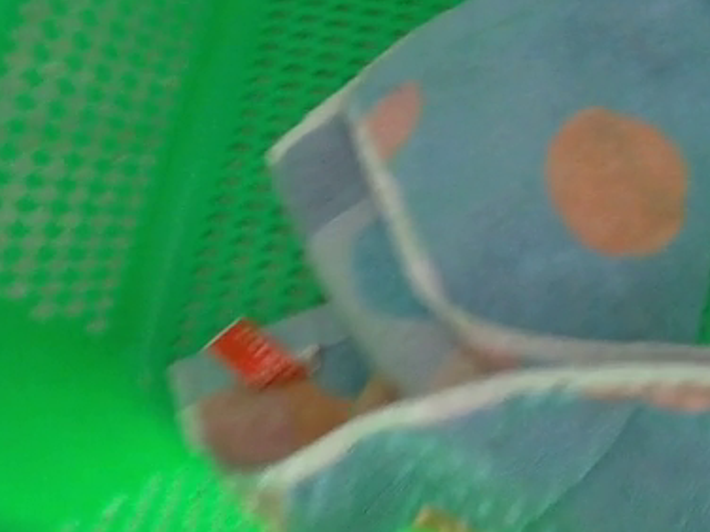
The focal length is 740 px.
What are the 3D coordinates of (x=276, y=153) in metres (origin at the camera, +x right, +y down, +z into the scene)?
(-0.027, -0.038, 0.258)

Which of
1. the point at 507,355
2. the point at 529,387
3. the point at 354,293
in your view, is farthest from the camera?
the point at 354,293

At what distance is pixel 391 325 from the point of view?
0.704ft

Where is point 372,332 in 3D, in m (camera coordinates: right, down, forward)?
(0.005, 0.020, 0.219)

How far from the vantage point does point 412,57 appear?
0.25 meters

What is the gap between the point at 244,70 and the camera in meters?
0.27

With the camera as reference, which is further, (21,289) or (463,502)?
(21,289)

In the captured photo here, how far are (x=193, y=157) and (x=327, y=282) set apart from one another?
69 mm

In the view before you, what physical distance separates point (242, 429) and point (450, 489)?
81 mm

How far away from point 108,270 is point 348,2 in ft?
0.42

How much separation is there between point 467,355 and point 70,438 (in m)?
0.12

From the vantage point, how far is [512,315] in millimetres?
201

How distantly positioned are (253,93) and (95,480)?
0.14 meters

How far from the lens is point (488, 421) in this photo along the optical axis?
0.584 feet

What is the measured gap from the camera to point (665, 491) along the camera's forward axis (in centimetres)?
18.3

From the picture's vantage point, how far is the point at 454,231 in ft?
0.70

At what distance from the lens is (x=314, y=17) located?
27.5 cm

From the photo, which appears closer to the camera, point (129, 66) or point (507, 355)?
point (507, 355)

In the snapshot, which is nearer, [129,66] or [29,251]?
[29,251]

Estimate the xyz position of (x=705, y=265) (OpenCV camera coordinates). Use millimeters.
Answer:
(105, 0, 219)

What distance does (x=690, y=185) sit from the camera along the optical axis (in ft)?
0.71

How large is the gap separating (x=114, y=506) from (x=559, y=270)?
0.14 metres

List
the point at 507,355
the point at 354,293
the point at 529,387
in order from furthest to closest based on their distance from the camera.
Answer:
the point at 354,293 > the point at 507,355 > the point at 529,387
